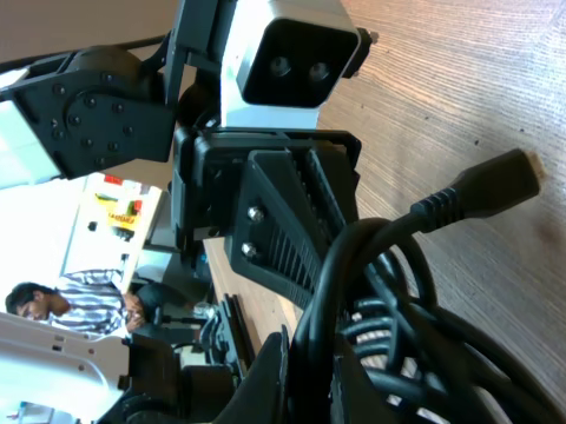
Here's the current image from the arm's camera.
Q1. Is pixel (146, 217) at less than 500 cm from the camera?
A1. Yep

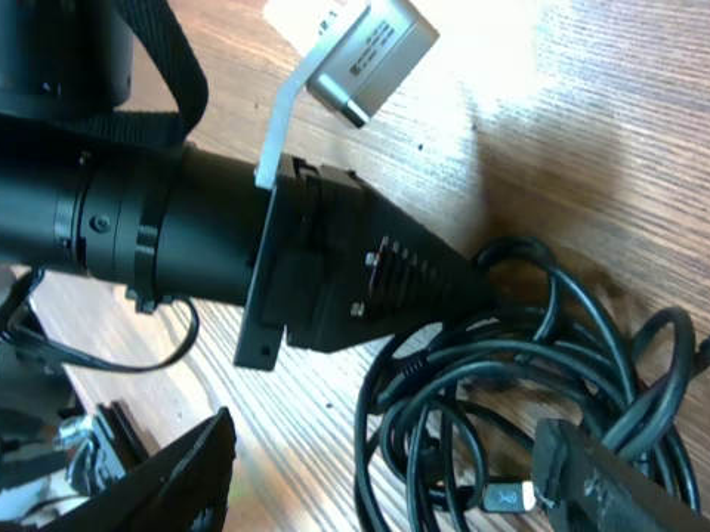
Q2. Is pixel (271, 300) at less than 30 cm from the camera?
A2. Yep

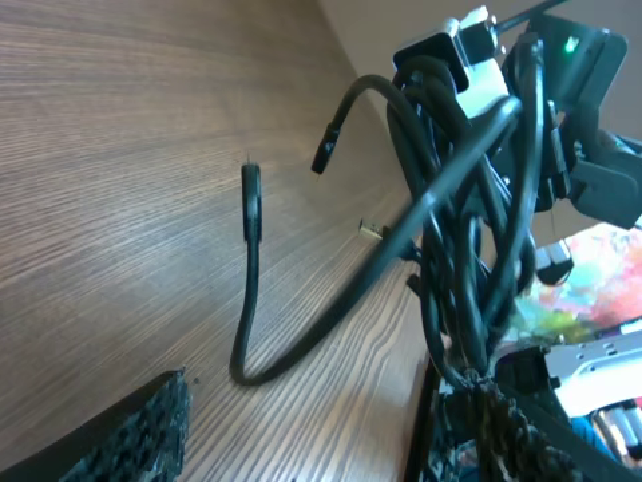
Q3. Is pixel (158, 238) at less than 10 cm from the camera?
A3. Nope

